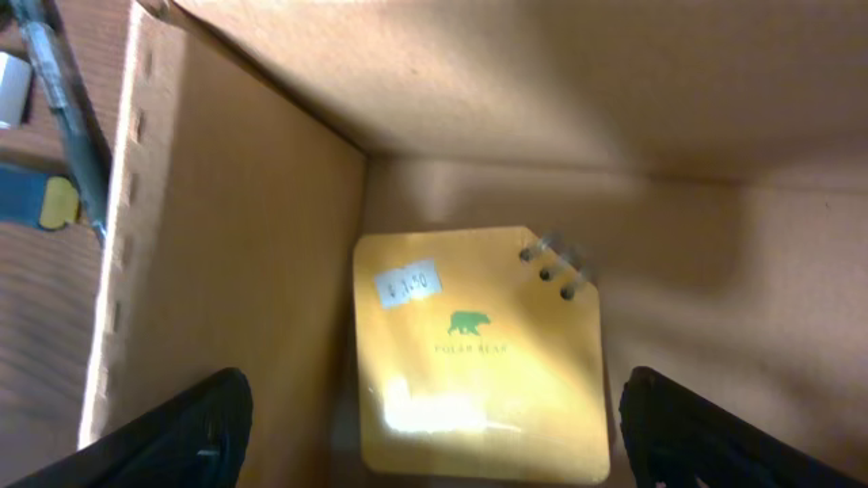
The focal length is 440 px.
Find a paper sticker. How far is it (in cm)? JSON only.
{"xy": [408, 283], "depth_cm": 14.8}
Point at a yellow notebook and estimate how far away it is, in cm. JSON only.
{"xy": [483, 400], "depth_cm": 14.1}
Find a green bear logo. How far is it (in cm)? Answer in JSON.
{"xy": [465, 319], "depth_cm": 14.4}
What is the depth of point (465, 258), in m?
0.145
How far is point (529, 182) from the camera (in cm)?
15.4
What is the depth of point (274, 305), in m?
0.118
